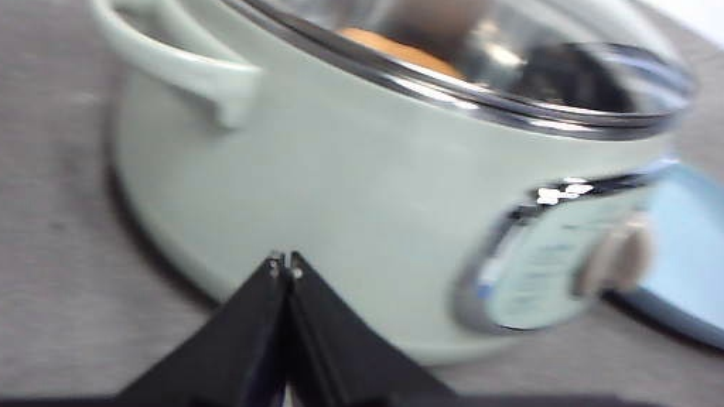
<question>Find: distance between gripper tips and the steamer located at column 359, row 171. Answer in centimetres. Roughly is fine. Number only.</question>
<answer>9</answer>
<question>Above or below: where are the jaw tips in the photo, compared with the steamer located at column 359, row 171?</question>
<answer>below</answer>
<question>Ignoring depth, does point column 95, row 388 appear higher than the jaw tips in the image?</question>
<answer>no</answer>
